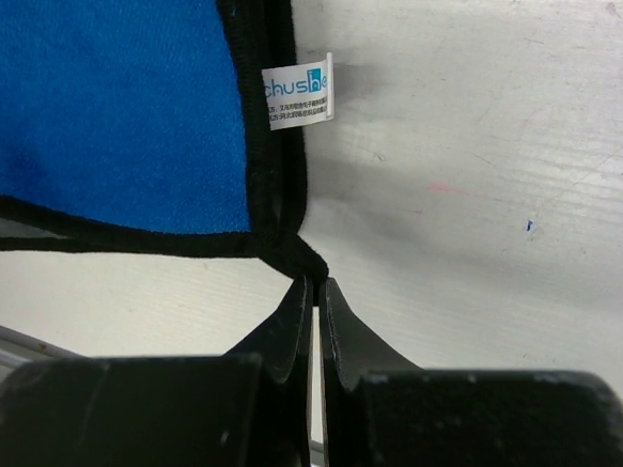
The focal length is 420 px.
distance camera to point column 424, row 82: 146mm
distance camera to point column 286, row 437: 55mm
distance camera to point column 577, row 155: 139mm
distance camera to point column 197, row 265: 221mm
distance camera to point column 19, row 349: 322mm
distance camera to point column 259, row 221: 159mm
